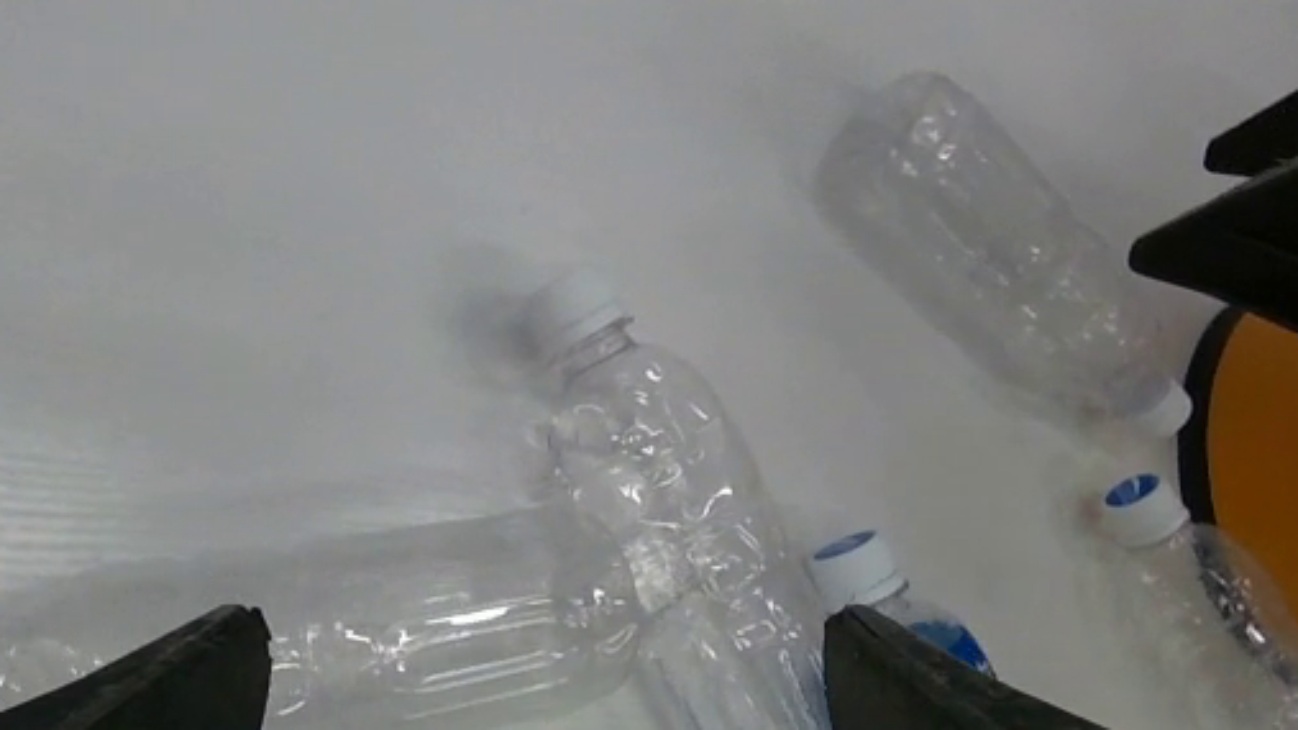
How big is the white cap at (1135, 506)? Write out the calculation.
Physical size ≈ 3.2 cm
Edges: (1119, 482), (1159, 541)
Apparent size = √((1159 − 1119)² + (541 − 482)²) = 71 px
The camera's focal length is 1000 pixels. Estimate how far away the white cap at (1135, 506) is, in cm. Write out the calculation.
Distance = focal length × physical size / apparent size = 1000 × 3.2 / 71 = 45.1 cm
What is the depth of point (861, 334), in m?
0.429
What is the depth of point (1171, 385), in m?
0.458
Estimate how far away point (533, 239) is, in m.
0.358
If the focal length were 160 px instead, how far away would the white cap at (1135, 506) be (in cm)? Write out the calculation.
Distance = focal length × physical size / apparent size = 160 × 3.2 / 71 = 7.2 cm
